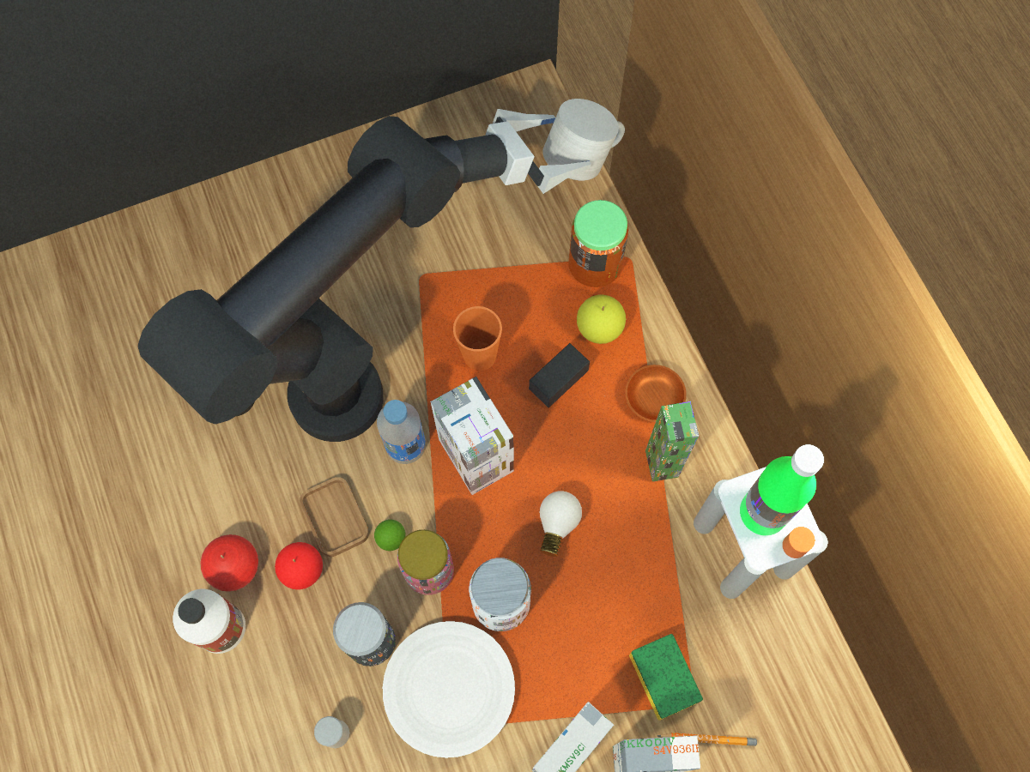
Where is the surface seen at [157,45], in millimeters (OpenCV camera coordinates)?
(-460, -438, 1461)

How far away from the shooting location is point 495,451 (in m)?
1.459

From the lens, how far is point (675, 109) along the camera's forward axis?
1.828 meters

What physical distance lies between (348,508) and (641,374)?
0.458m

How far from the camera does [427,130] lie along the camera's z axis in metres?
1.790

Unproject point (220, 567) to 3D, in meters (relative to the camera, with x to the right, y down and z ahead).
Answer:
(-0.386, 0.237, 1.484)

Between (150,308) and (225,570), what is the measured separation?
1.449ft

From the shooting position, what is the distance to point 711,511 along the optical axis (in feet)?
4.780

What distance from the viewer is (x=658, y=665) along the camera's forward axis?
146.8 centimetres

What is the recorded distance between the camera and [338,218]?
137.4cm

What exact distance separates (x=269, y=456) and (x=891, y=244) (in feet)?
2.877

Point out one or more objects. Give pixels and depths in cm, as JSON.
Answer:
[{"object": "can", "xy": [364, 634], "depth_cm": 140.0}, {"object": "sponge", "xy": [665, 677], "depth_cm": 146.3}]

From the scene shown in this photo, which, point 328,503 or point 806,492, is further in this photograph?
point 328,503

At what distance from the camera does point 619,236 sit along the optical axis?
1575 millimetres

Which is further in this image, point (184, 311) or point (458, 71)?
point (458, 71)

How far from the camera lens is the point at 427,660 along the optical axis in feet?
4.930

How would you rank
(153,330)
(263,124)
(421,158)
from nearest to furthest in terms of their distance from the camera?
1. (153,330)
2. (421,158)
3. (263,124)

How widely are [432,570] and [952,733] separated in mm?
853
